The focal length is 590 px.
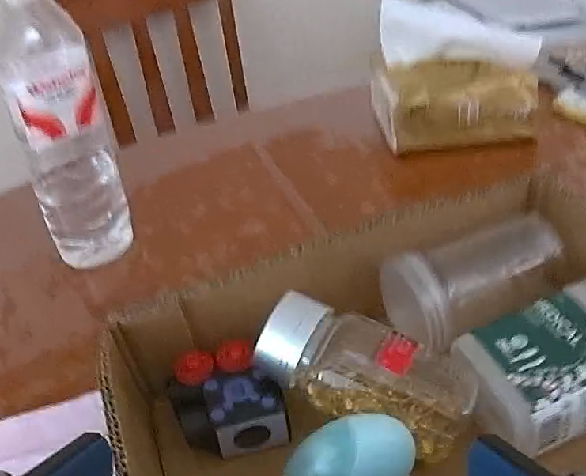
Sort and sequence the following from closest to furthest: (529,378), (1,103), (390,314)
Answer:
(529,378)
(390,314)
(1,103)

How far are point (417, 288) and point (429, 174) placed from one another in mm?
208

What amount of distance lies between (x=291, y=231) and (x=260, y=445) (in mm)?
189

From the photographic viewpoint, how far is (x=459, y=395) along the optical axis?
0.220 meters

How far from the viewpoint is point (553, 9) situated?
1.081m

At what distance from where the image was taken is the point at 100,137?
37.5 centimetres

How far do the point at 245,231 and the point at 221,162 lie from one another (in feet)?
0.352

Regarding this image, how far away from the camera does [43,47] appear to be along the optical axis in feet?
1.074

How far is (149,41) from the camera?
106.3 centimetres

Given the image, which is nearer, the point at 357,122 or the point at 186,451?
the point at 186,451

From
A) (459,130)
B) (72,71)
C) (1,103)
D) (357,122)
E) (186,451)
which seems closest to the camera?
(186,451)

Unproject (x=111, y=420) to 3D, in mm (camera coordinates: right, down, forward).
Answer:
(-71, 69, 212)

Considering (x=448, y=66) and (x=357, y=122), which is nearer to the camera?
(x=448, y=66)

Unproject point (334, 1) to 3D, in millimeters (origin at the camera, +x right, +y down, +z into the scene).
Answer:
(90, -518, 1210)

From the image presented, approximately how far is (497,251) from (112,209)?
26.0cm

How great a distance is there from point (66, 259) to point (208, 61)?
80.9 cm

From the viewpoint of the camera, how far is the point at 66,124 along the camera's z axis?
1.146ft

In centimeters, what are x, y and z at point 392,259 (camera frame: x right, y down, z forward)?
(4.8, 1.0, 28.3)

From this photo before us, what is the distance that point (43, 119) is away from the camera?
0.340 metres

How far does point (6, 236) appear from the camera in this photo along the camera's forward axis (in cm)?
46.3

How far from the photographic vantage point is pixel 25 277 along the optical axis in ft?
1.351

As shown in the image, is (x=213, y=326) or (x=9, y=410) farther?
(x=9, y=410)

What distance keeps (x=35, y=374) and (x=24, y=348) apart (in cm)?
2.8
